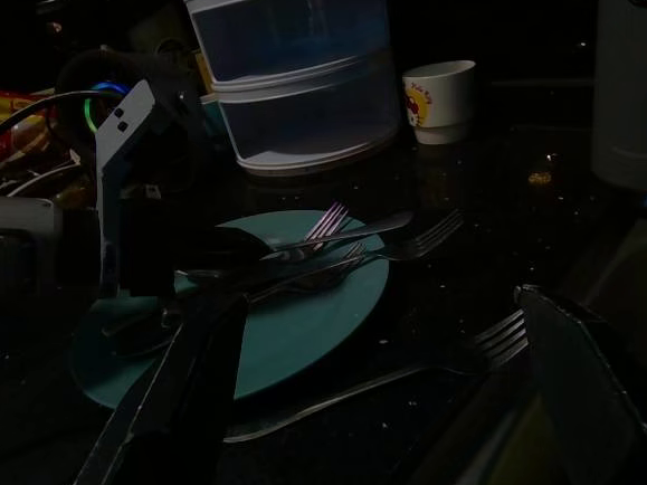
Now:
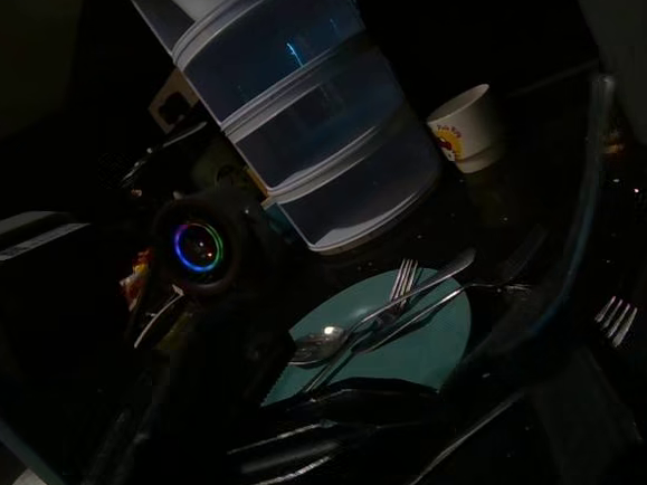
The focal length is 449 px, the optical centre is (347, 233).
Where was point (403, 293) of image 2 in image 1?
[323, 236]
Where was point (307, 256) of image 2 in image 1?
[233, 169]
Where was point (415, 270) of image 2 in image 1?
[342, 218]
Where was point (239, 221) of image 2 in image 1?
[169, 105]
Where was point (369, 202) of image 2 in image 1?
[315, 136]
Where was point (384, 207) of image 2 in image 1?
[329, 147]
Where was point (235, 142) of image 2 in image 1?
[192, 13]
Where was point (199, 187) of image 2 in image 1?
[134, 49]
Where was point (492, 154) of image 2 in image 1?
[452, 134]
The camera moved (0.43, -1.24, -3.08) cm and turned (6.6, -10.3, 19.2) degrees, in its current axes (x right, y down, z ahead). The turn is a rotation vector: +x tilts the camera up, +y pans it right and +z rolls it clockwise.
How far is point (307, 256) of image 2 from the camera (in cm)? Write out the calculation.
Same point in image 1: (233, 169)
Lens distortion: small
Corrected for the turn = (233, 169) rotated by (-6.6, 10.3, -19.2) degrees = (309, 248)
Disparity in y = 248 - 256 = -8 px, too small to triangulate
Depth by eye: about 66.4 cm
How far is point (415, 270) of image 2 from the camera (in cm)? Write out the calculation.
Same point in image 1: (342, 218)
Lens distortion: small
Corrected for the turn = (342, 218) rotated by (-6.6, 10.3, -19.2) degrees = (426, 258)
Disparity in y = 258 - 270 = -12 px
Pixels from centre = 258 - 233 = 25 px
Depth = (focal length * move down - pixels from centre * move ahead) / disparity = (449 * (-1.24) - 25 * (-3.08)) / (-12) = (-556.76 - (-77)) / (-12) = -479.76 / (-12) = 40.0 cm
